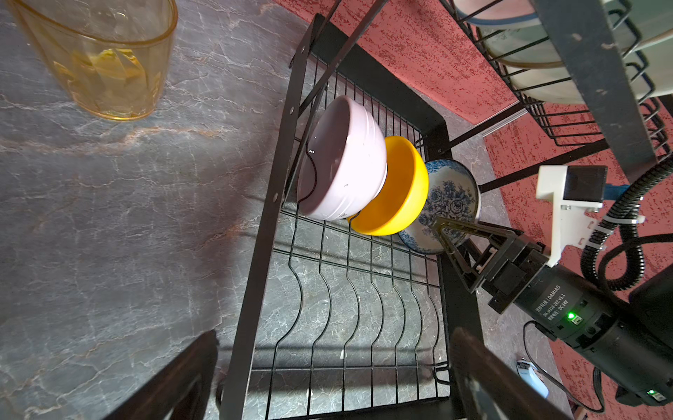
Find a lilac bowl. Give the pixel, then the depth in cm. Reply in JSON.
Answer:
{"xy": [349, 160], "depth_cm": 18.5}

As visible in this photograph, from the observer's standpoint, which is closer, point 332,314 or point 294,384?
point 294,384

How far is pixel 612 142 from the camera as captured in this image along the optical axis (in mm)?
163

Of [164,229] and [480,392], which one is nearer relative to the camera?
[480,392]

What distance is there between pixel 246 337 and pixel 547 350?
70.8cm

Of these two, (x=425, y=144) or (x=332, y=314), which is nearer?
(x=332, y=314)

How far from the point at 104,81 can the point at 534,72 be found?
30.7cm

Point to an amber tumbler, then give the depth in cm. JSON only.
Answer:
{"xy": [98, 54], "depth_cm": 13.9}

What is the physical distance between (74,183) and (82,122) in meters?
0.05

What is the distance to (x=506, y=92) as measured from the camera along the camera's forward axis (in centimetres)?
65.3

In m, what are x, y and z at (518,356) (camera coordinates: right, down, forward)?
(0.362, 0.271, 0.462)

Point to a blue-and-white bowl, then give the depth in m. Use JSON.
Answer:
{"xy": [451, 196], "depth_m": 0.312}

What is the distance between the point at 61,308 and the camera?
0.504 ft

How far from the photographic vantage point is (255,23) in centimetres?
33.0

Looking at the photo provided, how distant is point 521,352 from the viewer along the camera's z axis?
0.47 meters

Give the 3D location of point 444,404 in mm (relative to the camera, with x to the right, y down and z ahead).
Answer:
(126, 208, 269)

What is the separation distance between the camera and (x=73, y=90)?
6.60 inches

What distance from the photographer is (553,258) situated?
21.4 cm

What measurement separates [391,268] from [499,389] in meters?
0.27

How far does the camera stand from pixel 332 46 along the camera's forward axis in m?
0.33
